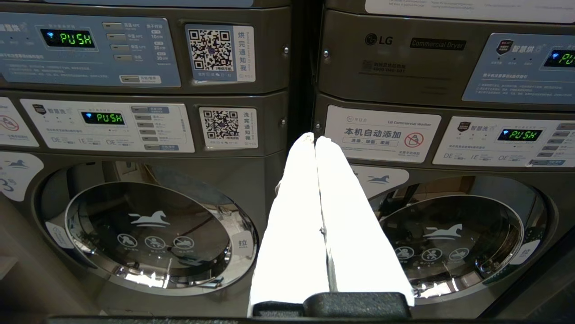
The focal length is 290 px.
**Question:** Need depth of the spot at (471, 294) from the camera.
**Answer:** 36.5 in.

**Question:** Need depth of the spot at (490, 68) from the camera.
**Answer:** 17.3 in.

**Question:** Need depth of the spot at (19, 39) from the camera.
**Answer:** 17.1 in.

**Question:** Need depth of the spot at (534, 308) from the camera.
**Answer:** 37.2 in.

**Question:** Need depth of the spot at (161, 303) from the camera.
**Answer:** 39.8 in.

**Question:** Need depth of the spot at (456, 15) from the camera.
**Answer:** 15.6 in.

